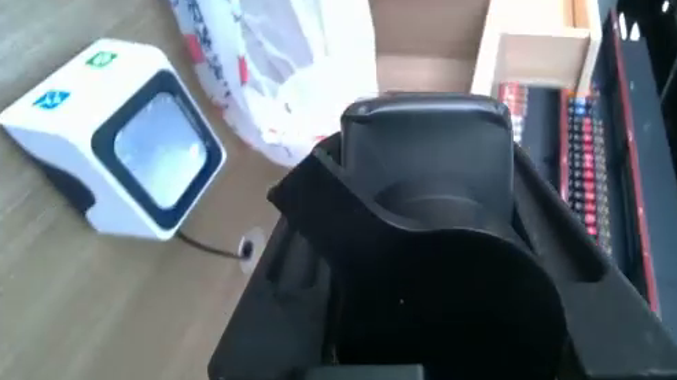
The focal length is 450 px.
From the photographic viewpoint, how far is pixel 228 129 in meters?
0.500

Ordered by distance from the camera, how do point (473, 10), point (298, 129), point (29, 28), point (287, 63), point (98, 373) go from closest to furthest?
point (29, 28) → point (98, 373) → point (298, 129) → point (287, 63) → point (473, 10)

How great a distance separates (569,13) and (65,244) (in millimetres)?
1064

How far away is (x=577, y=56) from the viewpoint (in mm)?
860

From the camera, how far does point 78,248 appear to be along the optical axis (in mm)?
352

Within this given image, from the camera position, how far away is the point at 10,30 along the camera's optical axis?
282 millimetres

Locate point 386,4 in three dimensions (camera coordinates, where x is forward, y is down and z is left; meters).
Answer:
(0.885, -0.372, -0.098)

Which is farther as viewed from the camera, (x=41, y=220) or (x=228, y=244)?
(x=228, y=244)

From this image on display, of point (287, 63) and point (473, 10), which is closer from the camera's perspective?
point (287, 63)

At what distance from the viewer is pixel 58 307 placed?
0.343 metres

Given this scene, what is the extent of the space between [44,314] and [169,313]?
0.136 meters

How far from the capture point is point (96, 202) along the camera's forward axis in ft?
1.064

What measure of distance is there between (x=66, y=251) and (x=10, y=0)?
0.170m

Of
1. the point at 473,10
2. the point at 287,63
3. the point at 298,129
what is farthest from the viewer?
the point at 473,10

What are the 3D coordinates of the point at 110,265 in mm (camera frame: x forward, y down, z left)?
(382, 61, 183)

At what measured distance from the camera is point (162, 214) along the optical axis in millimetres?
330

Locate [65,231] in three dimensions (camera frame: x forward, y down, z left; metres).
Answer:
(0.339, 0.029, 0.194)

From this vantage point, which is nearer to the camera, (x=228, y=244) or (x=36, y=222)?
(x=36, y=222)

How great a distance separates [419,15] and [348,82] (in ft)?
1.393

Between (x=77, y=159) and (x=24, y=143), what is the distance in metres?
0.034

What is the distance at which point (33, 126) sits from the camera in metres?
0.276

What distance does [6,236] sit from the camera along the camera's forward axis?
0.301 m

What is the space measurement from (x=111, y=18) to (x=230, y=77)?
0.099 metres
